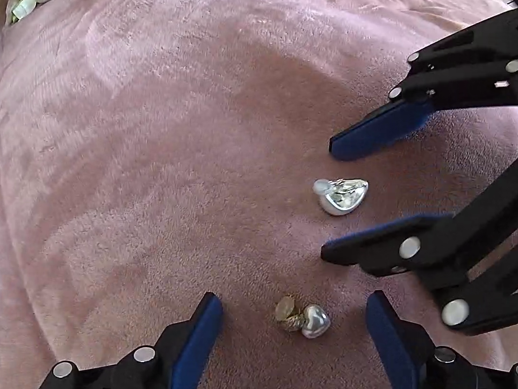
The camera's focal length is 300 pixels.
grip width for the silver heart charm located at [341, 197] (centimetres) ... 2.2
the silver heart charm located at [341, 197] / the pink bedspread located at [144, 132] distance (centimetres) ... 12.0
